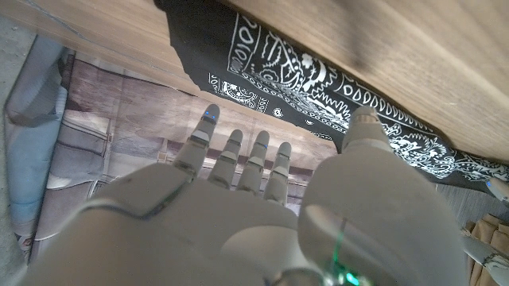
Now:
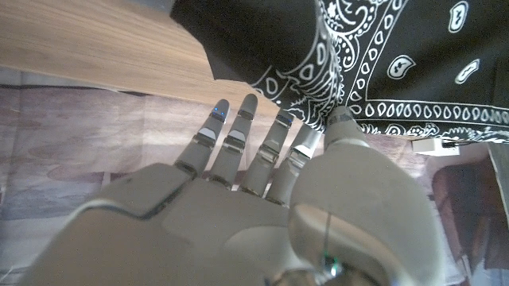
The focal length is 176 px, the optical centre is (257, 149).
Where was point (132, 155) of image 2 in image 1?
[180, 132]
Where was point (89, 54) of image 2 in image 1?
[173, 82]
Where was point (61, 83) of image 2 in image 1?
[146, 79]
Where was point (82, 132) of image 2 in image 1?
[154, 111]
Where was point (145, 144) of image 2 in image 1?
[189, 127]
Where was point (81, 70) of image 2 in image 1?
[162, 81]
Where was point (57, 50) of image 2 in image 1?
[157, 77]
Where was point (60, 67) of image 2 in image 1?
[152, 77]
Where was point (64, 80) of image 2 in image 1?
[148, 78]
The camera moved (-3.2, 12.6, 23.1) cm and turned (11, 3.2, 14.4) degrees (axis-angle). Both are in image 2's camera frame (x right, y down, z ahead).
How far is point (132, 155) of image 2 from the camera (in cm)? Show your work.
In image 1: (180, 132)
Lens distortion: small
With the camera's turn undone = (180, 132) rotated by (-11, -3.2, -14.4) degrees = (170, 187)
Parallax in x = 170 - 132 = 38 px
Pixels from centre = 170 - 257 = -87 px
Depth = (focal length * move right - pixels from centre * move ahead) / parallax = (176 * (-3.2) - (-87) * 23.1) / 38 = (-563.2 - (-2009.7)) / 38 = 1446.5 / 38 = 38.1 cm
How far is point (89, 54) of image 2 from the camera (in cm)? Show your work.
In image 1: (173, 82)
Lens distortion: small, but non-square pixels can throw off triangulation
Estimated depth ~ 27.4 cm
